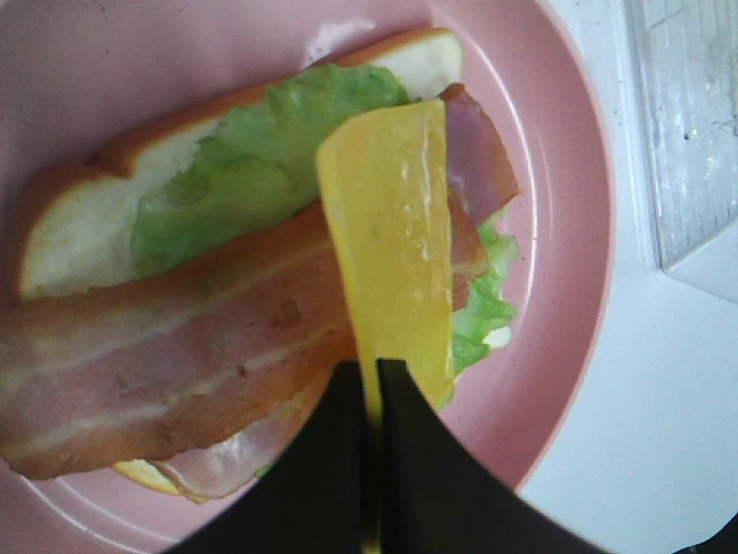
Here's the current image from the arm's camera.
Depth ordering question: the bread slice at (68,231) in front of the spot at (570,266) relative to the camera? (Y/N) Y.
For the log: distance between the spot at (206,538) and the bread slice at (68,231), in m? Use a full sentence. The distance of the spot at (206,538) from the bread slice at (68,231) is about 0.085 meters.
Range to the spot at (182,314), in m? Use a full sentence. In camera coordinates, the spot at (182,314) has a depth of 0.130 meters.
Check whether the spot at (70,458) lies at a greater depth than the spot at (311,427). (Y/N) Y.
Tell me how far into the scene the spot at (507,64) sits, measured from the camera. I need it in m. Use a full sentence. Seen from the camera, the spot at (507,64) lies at a depth of 0.183 meters.
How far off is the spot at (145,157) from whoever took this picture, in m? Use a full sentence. The camera is separated from the spot at (145,157) by 0.129 meters.
